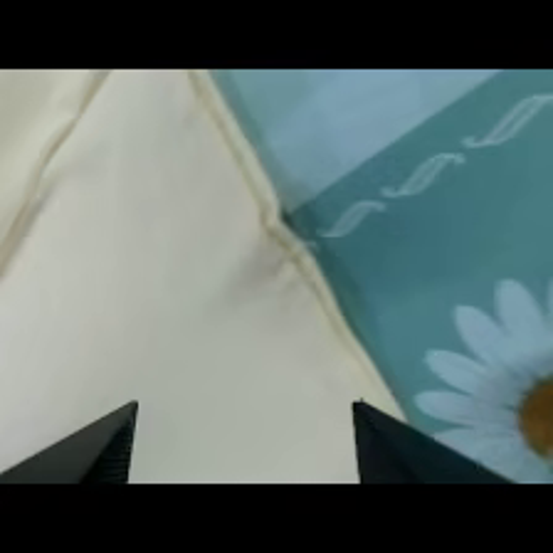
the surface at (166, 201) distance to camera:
326 mm
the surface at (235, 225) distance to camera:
297 mm
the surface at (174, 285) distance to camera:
334 mm
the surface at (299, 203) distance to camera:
268 mm
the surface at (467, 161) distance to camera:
218 mm
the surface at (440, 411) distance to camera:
246 mm
